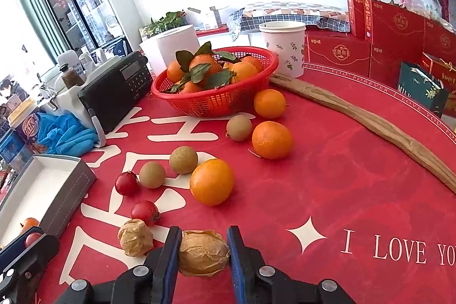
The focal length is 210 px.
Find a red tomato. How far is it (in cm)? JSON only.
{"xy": [145, 210], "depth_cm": 16.2}
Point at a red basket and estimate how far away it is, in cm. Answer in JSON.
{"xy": [223, 102], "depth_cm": 21.1}
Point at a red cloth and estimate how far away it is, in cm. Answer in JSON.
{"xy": [344, 177], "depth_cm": 14.6}
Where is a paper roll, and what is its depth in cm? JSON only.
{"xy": [160, 49], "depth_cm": 31.9}
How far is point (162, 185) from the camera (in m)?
0.199
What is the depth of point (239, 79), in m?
0.195
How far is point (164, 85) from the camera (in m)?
0.274
